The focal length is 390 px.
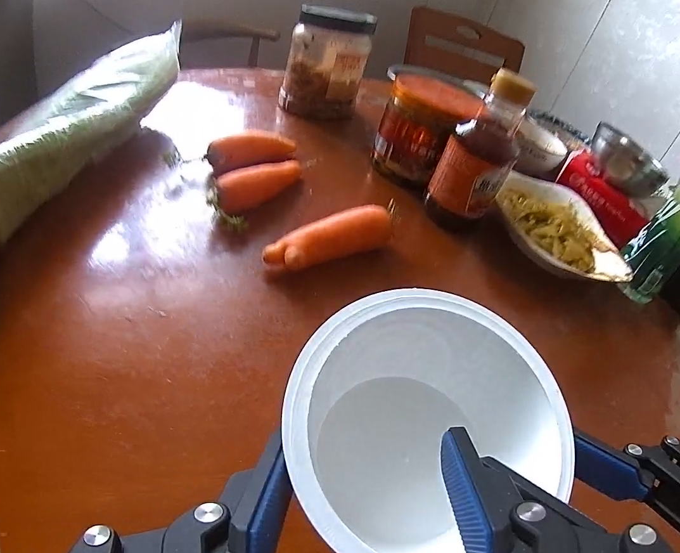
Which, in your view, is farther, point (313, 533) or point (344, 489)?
point (313, 533)

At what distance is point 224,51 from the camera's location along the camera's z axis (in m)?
1.03

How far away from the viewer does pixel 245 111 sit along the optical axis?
445mm

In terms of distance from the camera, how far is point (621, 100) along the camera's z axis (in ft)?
2.53

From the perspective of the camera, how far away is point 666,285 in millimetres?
393

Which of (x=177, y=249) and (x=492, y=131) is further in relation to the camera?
(x=492, y=131)

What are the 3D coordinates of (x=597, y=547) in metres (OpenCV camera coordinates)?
(0.055, 0.056, 0.054)

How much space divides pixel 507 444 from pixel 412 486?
0.04 meters

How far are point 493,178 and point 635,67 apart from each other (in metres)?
0.90

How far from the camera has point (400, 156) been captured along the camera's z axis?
0.37 m

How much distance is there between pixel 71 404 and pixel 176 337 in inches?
3.04

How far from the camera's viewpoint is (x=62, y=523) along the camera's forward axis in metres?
0.13

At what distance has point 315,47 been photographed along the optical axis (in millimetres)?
401

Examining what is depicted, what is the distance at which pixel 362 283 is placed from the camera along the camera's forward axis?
28.0 centimetres

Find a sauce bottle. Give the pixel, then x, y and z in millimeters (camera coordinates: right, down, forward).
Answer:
(478,160), at (111, -99, 299)

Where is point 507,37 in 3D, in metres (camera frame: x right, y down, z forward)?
(0.524, -0.828, 1.037)

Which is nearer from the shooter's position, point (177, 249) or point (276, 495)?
point (276, 495)

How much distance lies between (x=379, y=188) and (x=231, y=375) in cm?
24.1
